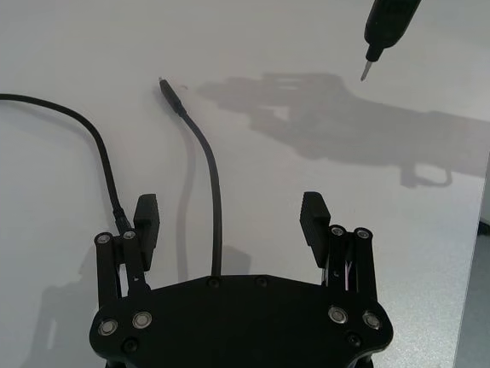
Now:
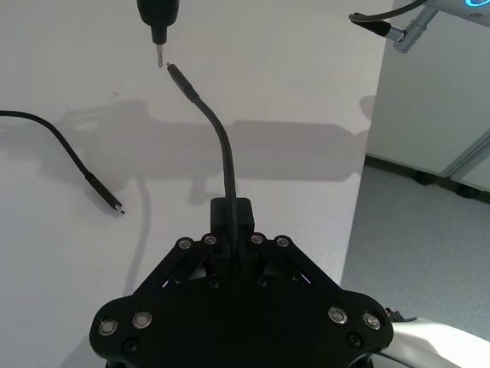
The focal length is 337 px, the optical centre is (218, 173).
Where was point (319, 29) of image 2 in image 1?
[422, 40]
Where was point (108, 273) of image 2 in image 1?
hidden
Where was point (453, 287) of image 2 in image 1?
out of view
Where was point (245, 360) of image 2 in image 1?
on the gripper
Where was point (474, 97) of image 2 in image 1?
out of view
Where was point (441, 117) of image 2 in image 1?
out of view
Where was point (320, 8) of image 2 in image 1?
[424, 18]
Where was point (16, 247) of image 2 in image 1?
[53, 243]
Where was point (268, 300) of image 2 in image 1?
on the gripper
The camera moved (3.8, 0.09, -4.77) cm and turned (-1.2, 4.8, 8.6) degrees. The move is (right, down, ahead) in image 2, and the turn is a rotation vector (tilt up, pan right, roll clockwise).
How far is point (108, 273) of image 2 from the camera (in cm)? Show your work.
Same point in image 1: hidden, so can't triangulate
Depth by eye ~ 24.5 cm
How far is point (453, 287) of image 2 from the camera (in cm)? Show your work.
Same point in image 1: out of view, so can't triangulate
Depth by eye ~ 87.7 cm
